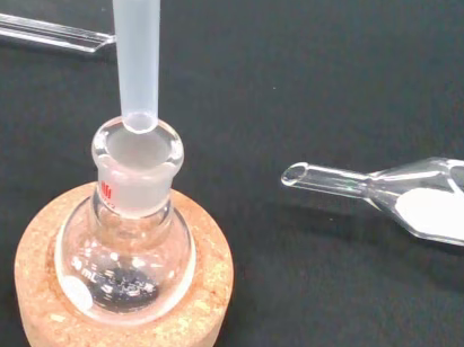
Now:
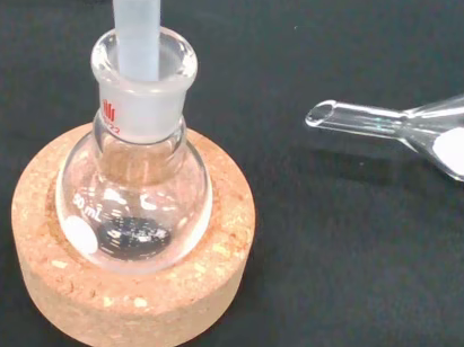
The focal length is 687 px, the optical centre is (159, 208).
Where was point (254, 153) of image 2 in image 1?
[234, 208]
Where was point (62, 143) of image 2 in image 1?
[61, 204]
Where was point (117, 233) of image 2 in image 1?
[110, 288]
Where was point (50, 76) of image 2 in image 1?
[48, 131]
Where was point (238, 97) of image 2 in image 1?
[220, 154]
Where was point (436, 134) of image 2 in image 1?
[397, 195]
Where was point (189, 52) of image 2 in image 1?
[177, 140]
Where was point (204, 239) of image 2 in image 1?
[188, 295]
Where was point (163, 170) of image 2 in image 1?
[152, 236]
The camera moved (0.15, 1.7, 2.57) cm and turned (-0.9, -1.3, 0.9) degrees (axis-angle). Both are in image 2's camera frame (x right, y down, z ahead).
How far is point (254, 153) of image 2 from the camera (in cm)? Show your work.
Same point in image 1: (234, 208)
Lens distortion: small
Corrected for the turn = (234, 208) rotated by (0.9, 1.3, -0.9) degrees = (250, 196)
Parallax in y = 196 - 153 = 43 px
Pixels from centre = 196 - 208 = -12 px
Depth = (focal length * move down - pixels from centre * move ahead) / parallax = (687 * 1.7 - (-12) * 2.57) / 43 = (1167.9 - (-30.84)) / 43 = 1198.74 / 43 = 27.9 cm
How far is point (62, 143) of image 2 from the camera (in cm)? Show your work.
Same point in image 1: (61, 204)
Lens distortion: small
Corrected for the turn = (61, 204) rotated by (0.9, 1.3, -0.9) degrees = (77, 195)
Parallax in y = 195 - 143 = 52 px
Pixels from centre = 195 - 208 = -13 px
Depth = (focal length * move down - pixels from centre * move ahead) / parallax = (687 * 1.7 - (-13) * 2.57) / 52 = (1167.9 - (-33.41)) / 52 = 1201.31 / 52 = 23.1 cm
